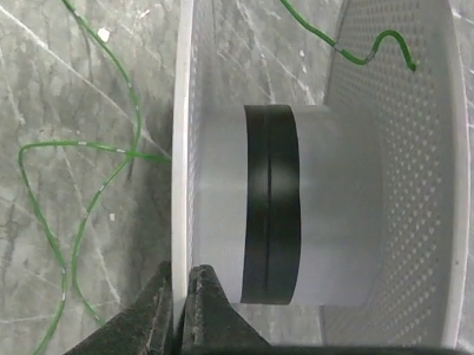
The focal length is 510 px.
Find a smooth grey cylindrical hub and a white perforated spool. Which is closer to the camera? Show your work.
Smooth grey cylindrical hub: at (287, 165), depth ≈ 17.5 cm
White perforated spool: at (415, 100), depth ≈ 14.0 cm
Depths: 14.0 < 17.5
Closer to the camera: white perforated spool
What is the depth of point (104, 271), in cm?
27.6
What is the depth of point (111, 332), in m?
0.10
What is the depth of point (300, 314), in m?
0.35
